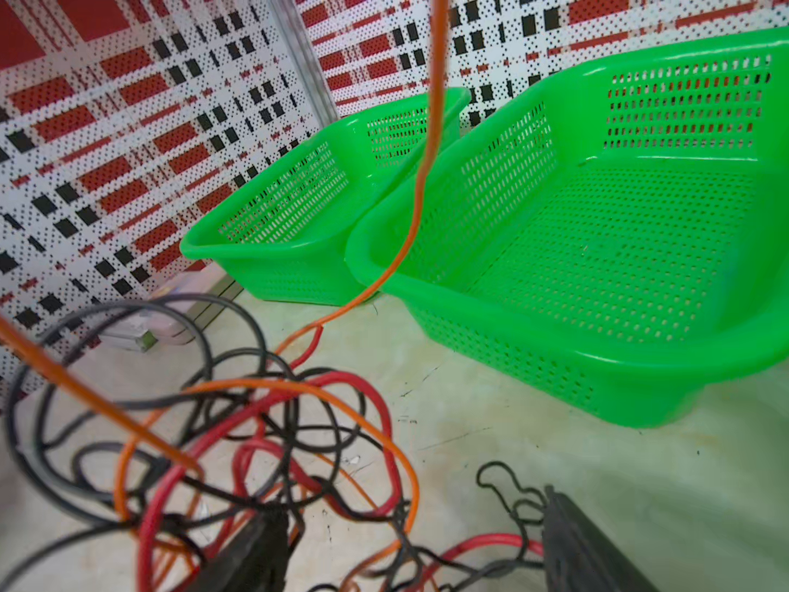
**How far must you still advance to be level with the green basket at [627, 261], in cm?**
Approx. 23.1 cm.

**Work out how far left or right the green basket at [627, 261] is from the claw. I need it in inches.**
7.0 in right.

